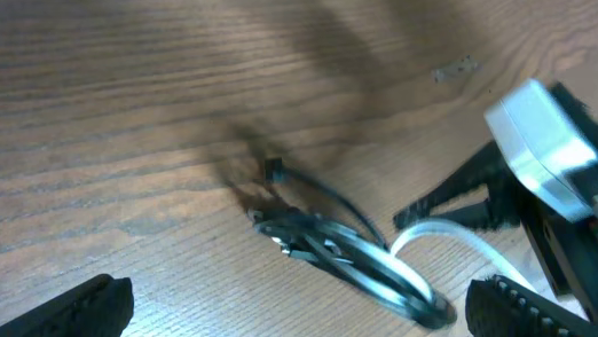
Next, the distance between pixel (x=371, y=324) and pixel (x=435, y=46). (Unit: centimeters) ~27.6 cm
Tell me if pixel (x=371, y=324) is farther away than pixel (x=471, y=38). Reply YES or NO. NO
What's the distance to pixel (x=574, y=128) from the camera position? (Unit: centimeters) ~12.2 cm
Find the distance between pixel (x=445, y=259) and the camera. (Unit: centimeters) ~35.3 cm
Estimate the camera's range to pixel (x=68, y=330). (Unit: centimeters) ~7.6 cm
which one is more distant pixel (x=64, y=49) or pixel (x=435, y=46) pixel (x=435, y=46)
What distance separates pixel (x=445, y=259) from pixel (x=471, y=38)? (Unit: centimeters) ~24.7 cm
